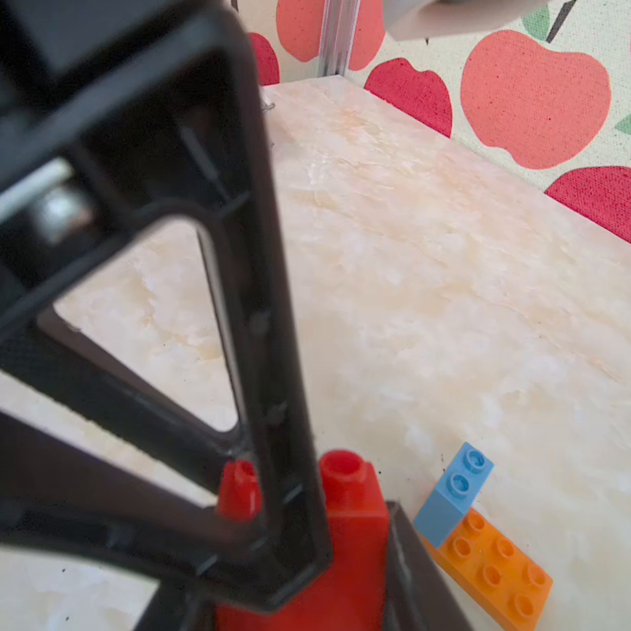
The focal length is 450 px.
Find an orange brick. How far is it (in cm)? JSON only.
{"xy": [488, 566], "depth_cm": 21.6}
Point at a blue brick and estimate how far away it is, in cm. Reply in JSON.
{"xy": [448, 503], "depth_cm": 20.3}
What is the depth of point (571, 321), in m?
0.375
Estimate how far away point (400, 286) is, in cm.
37.9
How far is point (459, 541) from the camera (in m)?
0.224
